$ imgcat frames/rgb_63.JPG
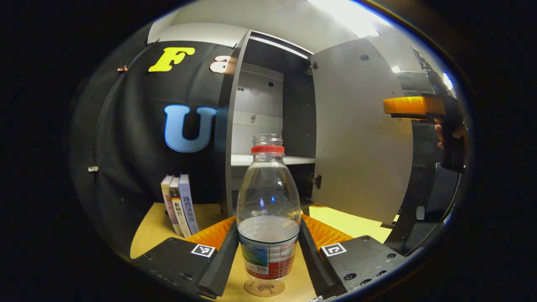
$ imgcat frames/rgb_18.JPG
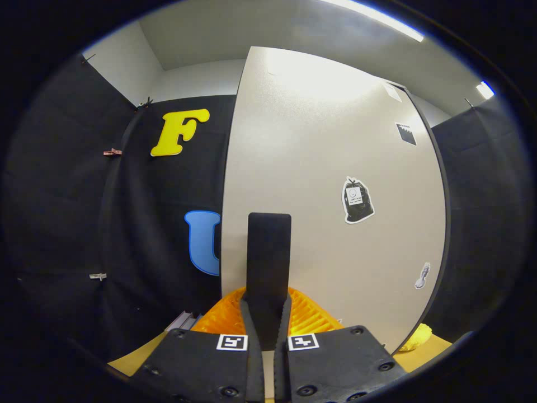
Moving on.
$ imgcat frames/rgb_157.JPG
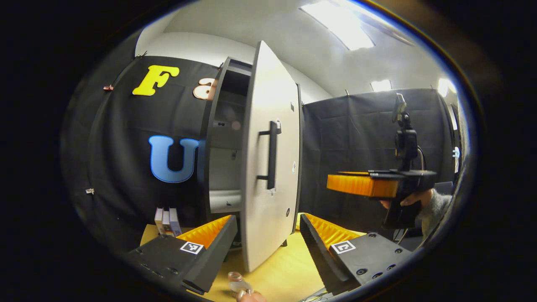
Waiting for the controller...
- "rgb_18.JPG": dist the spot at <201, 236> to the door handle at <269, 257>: 0.609 m
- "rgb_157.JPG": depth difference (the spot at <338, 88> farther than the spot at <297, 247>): 1.647 m
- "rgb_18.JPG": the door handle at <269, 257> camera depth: 0.136 m
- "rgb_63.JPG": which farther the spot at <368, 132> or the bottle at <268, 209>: the spot at <368, 132>
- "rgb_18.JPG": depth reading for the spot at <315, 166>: 0.205 m
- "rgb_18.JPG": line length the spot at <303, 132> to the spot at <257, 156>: 0.073 m
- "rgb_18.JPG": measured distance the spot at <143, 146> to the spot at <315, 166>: 0.915 m
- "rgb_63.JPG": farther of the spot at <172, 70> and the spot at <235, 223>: the spot at <172, 70>
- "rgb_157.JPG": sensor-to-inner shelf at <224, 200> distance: 0.484 m
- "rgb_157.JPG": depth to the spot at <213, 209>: 0.373 m
